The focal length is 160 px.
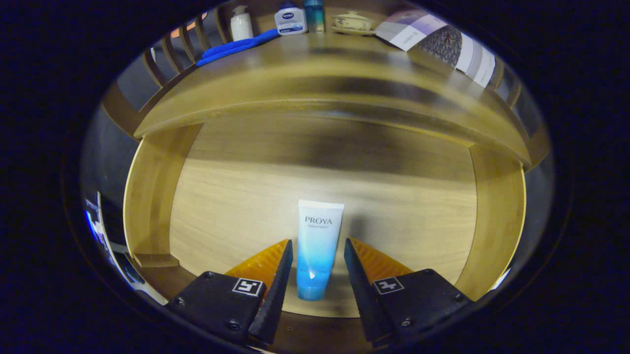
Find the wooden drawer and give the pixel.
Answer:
[152, 196]

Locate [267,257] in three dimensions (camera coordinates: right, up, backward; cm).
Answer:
(-4.0, -6.9, -10.2)

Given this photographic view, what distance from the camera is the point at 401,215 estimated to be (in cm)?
15.5

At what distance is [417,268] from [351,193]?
0.136 metres

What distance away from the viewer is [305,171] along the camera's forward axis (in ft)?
0.593

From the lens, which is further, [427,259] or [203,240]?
[203,240]

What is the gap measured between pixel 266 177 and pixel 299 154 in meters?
0.052

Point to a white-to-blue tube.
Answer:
[317, 246]

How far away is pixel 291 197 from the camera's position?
17.0 centimetres

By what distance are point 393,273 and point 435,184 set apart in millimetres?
152

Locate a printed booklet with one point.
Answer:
[438,42]

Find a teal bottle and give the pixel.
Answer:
[314,14]

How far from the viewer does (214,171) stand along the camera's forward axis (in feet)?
0.617

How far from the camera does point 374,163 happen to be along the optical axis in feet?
0.592

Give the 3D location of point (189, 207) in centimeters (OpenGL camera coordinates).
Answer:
(-19.0, -4.7, -16.9)

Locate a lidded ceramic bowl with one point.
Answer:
[352, 22]

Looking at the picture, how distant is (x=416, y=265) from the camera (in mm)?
129

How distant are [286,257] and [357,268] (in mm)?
55

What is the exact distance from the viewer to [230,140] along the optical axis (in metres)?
0.208

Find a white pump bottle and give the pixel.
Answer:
(241, 23)

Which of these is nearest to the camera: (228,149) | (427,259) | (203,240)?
(427,259)

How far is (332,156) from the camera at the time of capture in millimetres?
187

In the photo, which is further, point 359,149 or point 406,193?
point 359,149
